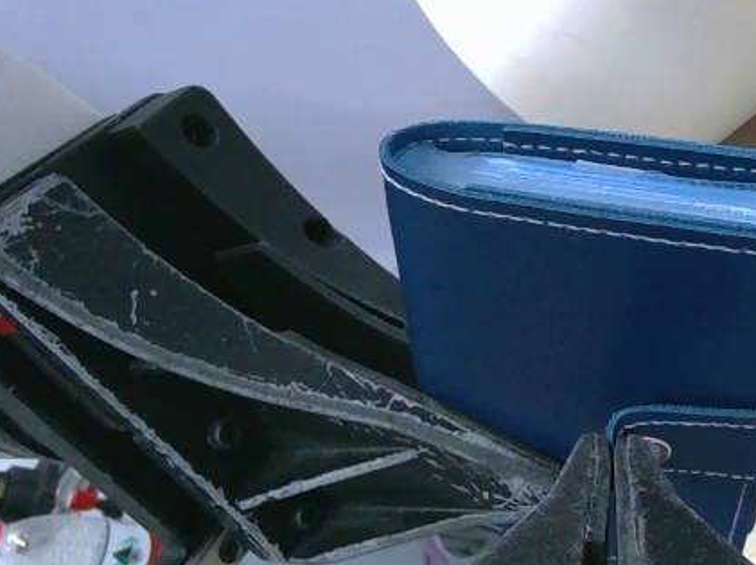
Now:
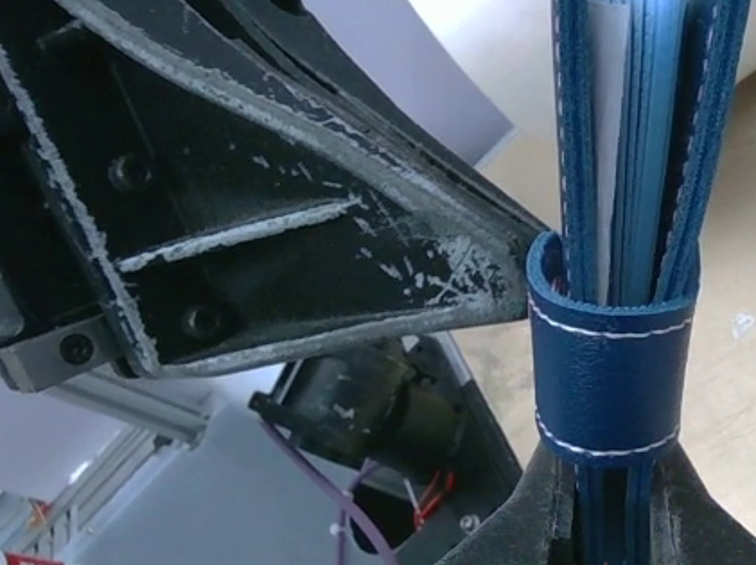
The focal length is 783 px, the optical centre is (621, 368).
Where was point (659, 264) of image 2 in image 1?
moved
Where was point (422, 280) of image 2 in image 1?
moved
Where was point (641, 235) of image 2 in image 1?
moved
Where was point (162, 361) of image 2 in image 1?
moved
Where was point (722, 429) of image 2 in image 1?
out of view
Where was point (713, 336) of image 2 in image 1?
out of view
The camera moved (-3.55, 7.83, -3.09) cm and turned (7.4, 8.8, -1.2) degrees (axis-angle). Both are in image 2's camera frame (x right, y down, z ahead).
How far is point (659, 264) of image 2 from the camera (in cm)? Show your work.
In image 1: it moved, so can't triangulate
Depth by eye ≈ 10.0 cm
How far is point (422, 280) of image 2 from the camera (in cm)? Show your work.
In image 1: it moved, so can't triangulate
Depth by eye ≈ 13.4 cm
